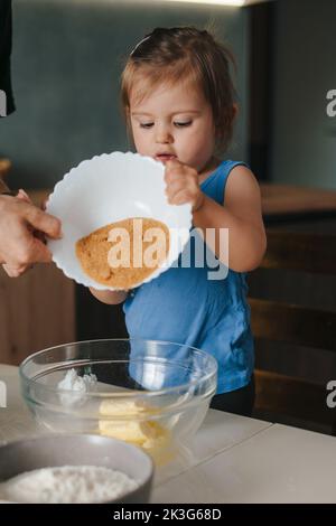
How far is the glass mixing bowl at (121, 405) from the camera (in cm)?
124.1
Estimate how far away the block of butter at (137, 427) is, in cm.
120.9
